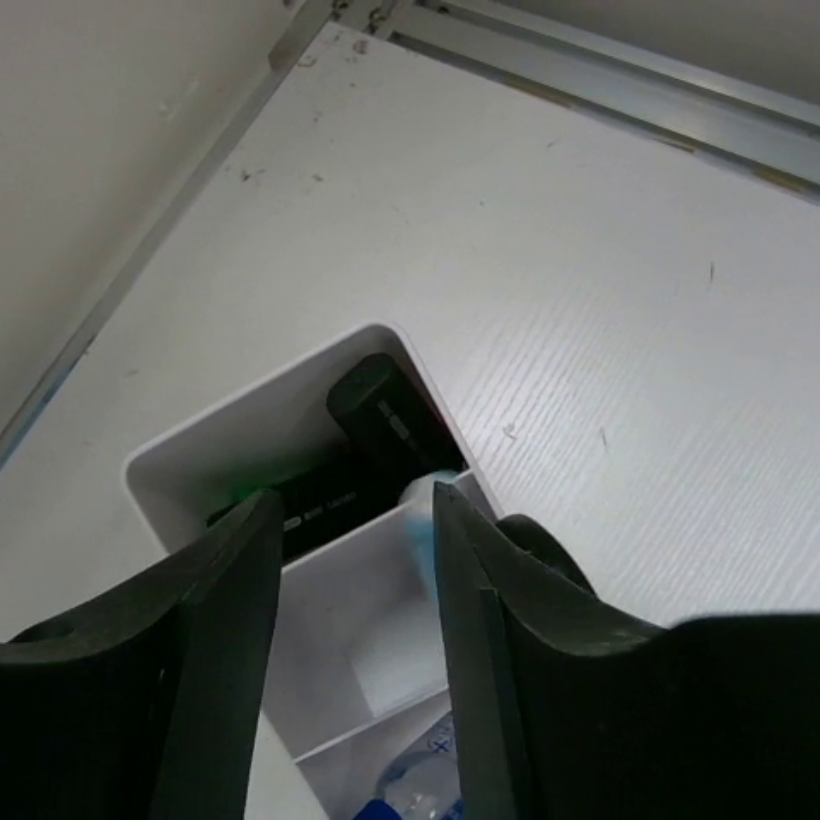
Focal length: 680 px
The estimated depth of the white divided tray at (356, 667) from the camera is 30 centimetres.
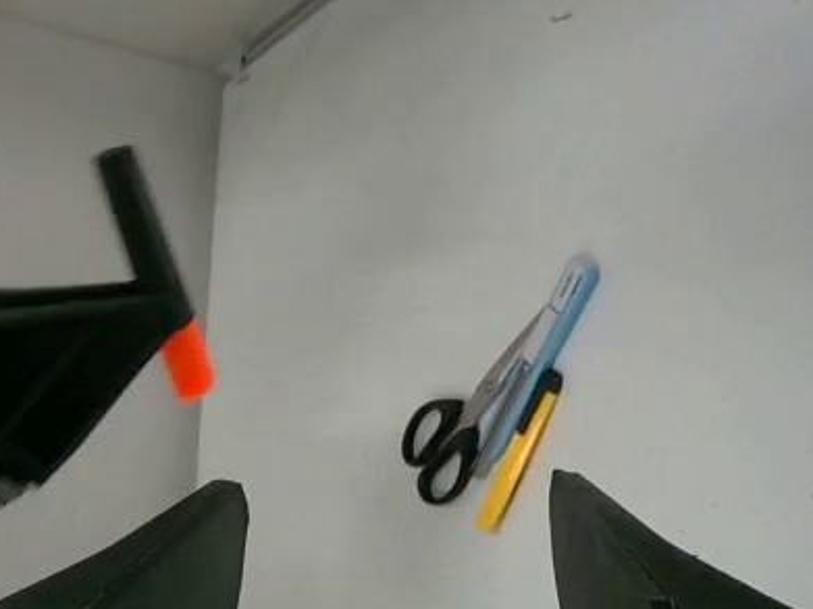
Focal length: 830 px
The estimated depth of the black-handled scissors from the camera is 49 centimetres.
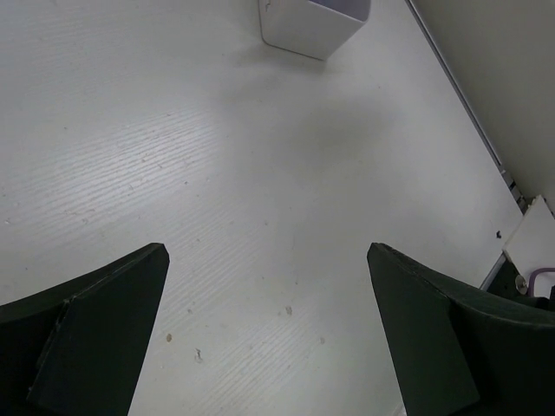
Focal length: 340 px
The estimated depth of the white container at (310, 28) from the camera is 36 centimetres.
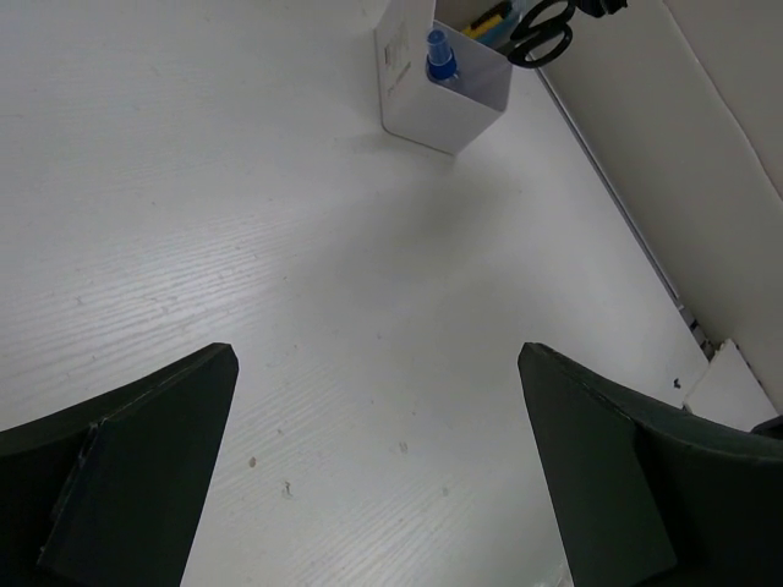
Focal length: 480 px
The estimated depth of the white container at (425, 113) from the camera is 43 centimetres.
